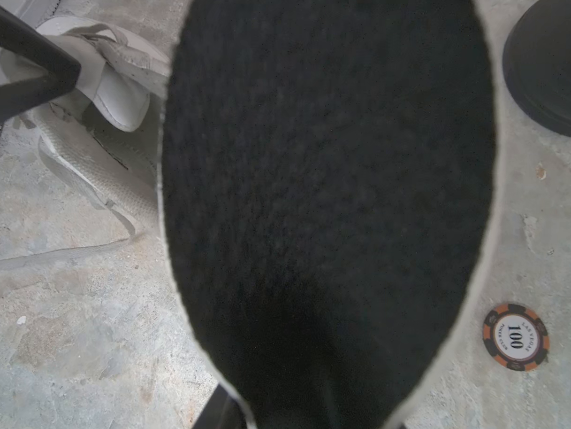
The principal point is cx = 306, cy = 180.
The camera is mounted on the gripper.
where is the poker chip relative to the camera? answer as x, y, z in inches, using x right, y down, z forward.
[5.9, 3.5, 8.5]
